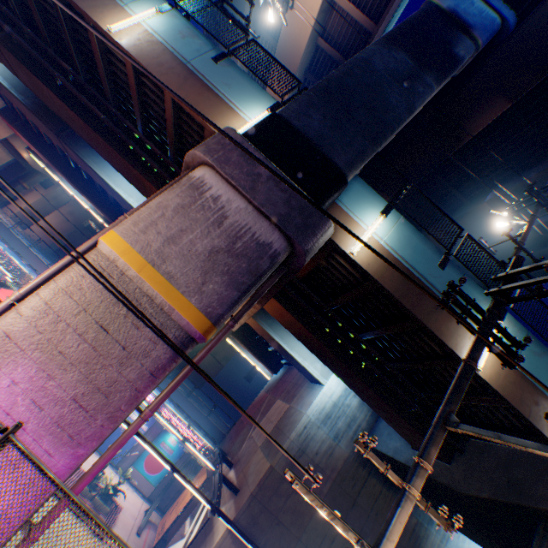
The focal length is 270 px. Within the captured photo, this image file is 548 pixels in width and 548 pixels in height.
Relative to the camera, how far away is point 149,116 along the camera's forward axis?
34.9ft

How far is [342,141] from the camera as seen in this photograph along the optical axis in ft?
28.0

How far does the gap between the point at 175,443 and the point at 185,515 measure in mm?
5853

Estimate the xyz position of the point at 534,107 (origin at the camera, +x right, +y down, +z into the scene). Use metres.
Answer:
(14.68, -9.38, 15.43)

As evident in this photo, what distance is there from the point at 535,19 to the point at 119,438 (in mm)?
22145

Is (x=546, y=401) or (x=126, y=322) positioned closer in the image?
(x=126, y=322)

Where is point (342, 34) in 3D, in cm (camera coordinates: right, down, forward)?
(453, -1574, 1802)

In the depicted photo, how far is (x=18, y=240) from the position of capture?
81.5ft

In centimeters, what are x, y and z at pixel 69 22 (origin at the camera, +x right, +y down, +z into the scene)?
(-728, -896, 977)

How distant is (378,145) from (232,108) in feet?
16.0

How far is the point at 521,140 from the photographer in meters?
16.8

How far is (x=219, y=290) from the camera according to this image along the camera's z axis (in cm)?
623

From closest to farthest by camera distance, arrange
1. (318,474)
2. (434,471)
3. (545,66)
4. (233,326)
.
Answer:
(318,474) → (233,326) → (434,471) → (545,66)

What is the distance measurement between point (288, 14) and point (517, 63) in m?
13.5

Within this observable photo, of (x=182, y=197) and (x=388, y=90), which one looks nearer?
(x=182, y=197)

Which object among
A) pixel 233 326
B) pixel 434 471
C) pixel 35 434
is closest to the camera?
pixel 35 434

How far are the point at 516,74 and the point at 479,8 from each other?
3.68 m

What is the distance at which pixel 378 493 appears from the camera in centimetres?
1479

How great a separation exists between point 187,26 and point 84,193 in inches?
921

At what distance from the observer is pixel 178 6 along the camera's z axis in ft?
30.4

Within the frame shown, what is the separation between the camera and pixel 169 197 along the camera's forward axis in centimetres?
662

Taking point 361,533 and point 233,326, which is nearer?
point 233,326

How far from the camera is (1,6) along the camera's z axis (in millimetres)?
11273
